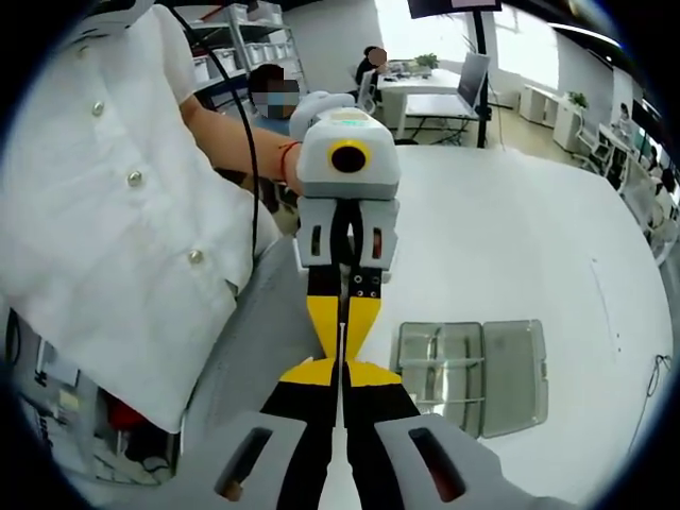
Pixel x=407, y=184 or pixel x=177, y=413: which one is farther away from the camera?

pixel x=407, y=184

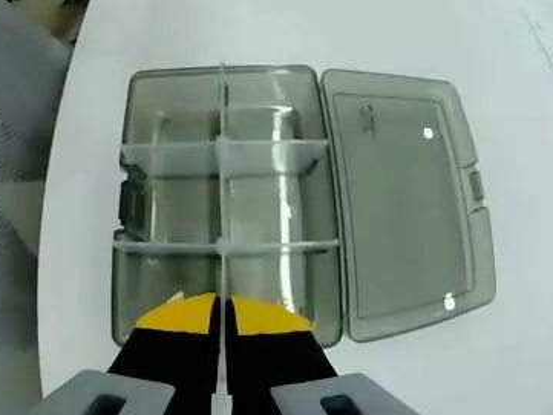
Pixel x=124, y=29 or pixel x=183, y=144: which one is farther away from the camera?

pixel x=124, y=29

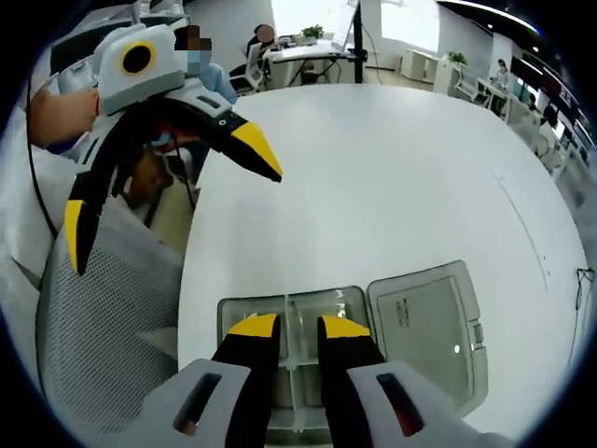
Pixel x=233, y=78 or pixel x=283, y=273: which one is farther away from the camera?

pixel x=233, y=78

